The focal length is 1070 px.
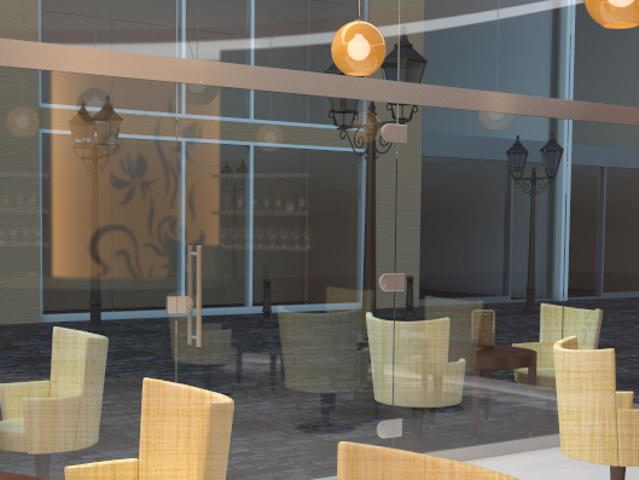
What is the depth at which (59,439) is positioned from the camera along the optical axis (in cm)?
593

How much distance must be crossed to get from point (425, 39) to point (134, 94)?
2203 mm

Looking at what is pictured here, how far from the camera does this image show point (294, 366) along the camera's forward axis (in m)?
6.80

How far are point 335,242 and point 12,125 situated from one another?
2.20 meters

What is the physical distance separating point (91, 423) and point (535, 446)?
11.7 ft

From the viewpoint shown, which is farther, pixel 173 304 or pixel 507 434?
pixel 507 434

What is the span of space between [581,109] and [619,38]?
71cm

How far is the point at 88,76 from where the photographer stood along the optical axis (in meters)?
6.01

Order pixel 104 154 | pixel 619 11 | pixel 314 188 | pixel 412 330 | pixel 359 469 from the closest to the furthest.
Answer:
pixel 359 469
pixel 619 11
pixel 104 154
pixel 314 188
pixel 412 330

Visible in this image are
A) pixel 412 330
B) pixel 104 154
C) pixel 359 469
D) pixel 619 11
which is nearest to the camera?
pixel 359 469

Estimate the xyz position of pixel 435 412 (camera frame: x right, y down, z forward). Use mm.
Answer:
(815, 1214, 7471)

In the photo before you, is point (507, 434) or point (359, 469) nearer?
point (359, 469)

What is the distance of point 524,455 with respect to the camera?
7.85 m

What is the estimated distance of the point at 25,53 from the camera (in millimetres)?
5796

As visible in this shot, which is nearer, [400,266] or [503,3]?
[400,266]

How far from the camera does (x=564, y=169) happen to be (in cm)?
814

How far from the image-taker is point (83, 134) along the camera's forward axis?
5.99 meters

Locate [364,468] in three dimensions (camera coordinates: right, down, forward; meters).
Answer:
(0.14, 0.70, 3.24)

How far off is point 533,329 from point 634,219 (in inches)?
54.6

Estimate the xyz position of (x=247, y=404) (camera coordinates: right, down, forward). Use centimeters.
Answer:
(-45, 102, 661)

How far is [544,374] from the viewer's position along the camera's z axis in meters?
8.07

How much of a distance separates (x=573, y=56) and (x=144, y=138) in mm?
3612

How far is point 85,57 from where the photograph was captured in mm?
5983
